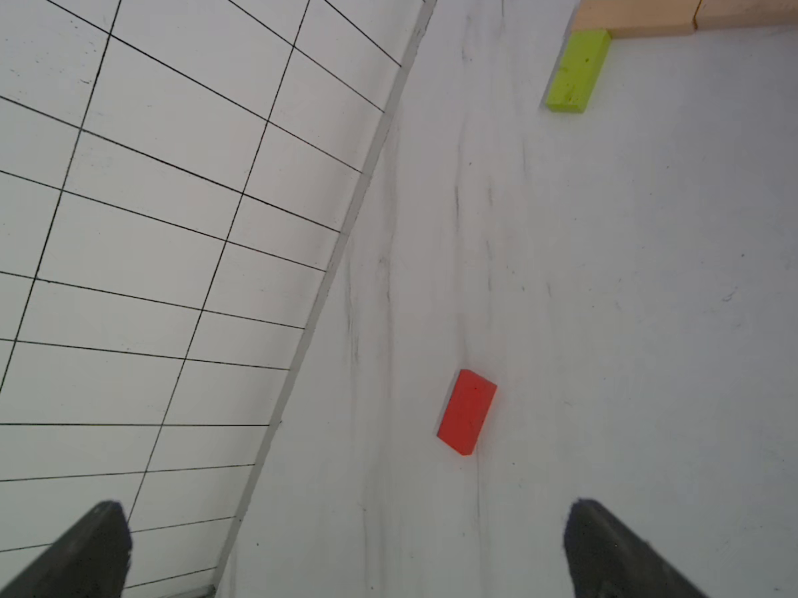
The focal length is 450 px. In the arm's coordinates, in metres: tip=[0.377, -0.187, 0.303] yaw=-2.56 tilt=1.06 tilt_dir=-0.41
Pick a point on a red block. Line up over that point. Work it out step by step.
Red block: pixel (467, 413)
Spot straight below the gripper: (655, 468)
Gap right in the picture ≈ -0.119 m
Gap up in the picture ≈ 0.035 m
Picture right, in the arm's axes = (cos(yaw), sin(yaw)) = (cos(-2.56), sin(-2.56)) = (-0.836, -0.549)
Picture up, in the arm's axes = (-sin(yaw), cos(yaw)) = (0.549, -0.836)
Move = gap right × picture right + gap up × picture up = -0.119 × (-0.836, -0.549) + 0.035 × (0.549, -0.836) = (0.119, 0.036) m
Target = tip + move = (0.377, -0.187) + (0.119, 0.036) = (0.496, -0.151) m
Length of the move = √(0.119² + 0.036²) = 0.124 m
Lined up before moving (within 0.02 m)? 0.124 ≥ 0.02, so no
